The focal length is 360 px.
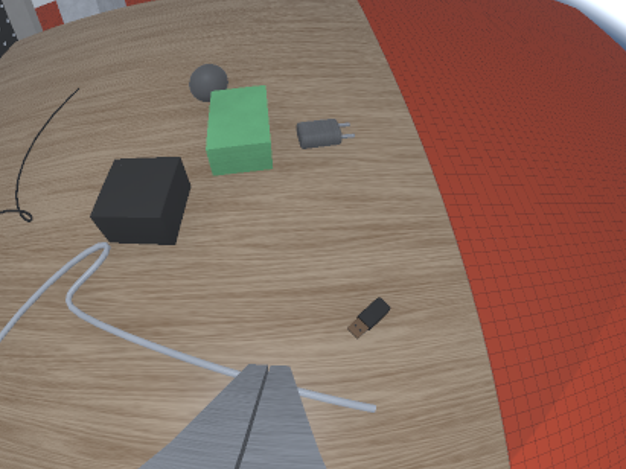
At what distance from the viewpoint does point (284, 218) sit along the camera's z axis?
0.33m

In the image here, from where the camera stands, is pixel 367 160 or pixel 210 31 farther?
pixel 210 31

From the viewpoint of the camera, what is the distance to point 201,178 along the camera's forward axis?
35.3 cm

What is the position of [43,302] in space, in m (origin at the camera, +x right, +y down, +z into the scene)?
(-0.260, 0.062, 0.273)

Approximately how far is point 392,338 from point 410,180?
6.66 inches

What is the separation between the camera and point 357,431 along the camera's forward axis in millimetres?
231

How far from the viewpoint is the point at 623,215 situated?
140.5cm

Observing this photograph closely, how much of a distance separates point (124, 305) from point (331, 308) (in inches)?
7.05

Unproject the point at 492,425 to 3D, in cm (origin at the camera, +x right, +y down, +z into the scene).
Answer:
(14.0, 15.0, 22.9)

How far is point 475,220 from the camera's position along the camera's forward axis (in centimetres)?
134.0

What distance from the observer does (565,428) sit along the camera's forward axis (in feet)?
2.90

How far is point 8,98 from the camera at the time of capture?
468 mm

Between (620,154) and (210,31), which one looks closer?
(210,31)

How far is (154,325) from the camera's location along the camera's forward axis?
0.885ft

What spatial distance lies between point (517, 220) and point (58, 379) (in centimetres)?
156.5

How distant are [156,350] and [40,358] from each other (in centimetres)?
12.4

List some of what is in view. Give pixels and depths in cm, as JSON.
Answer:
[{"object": "block", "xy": [238, 131], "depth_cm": 33.7}, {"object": "plug", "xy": [369, 317], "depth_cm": 26.9}, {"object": "box", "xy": [142, 201], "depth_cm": 28.0}, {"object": "ball", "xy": [207, 81], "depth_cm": 38.4}]
